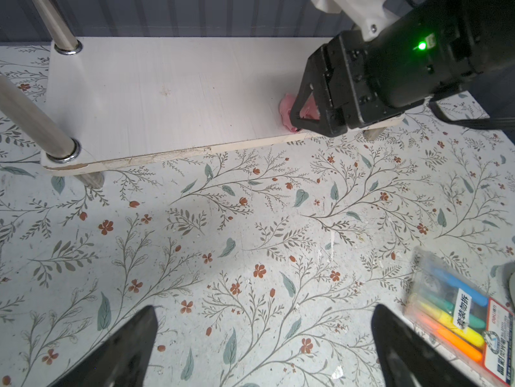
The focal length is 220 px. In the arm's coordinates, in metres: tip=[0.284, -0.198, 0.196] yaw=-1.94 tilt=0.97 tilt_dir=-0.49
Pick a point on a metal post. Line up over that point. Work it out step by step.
Metal post: pixel (69, 46)
Where the gripper would land: (235, 319)
Error right in the image ≈ -0.235 m
Error up in the image ≈ 0.291 m
Image right, in the arm's axes = (cos(yaw), sin(yaw)) = (cos(-1.94), sin(-1.94)) = (-0.361, -0.933)
Image up, in the arm's axes = (-sin(yaw), cos(yaw)) = (0.933, -0.361)
Move = error right * image right + error up * image up = -0.235 * (-0.361, -0.933) + 0.291 * (0.933, -0.361) = (0.356, 0.114) m
New position = tip + move = (0.284, -0.198) + (0.356, 0.114) = (0.640, -0.084) m
Distance to move = sqrt(0.356^2 + 0.114^2) = 0.374 m
Lined up already (within 0.02 m)? 0.374 >= 0.02, so no
